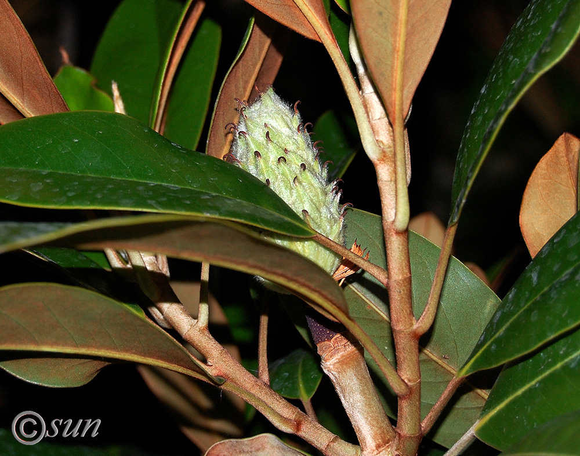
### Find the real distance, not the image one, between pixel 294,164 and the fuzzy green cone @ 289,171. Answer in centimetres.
about 0.4 cm

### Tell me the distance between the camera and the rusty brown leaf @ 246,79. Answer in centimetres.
about 38.0 cm

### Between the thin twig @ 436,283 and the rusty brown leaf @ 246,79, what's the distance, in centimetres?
about 14.2 cm

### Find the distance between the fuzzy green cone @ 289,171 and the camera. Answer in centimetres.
about 32.7 cm

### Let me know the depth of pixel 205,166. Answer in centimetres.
about 30.8 cm

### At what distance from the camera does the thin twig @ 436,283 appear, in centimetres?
about 30.2 cm

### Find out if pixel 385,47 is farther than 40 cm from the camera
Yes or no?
no

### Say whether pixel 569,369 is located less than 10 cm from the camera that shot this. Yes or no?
no

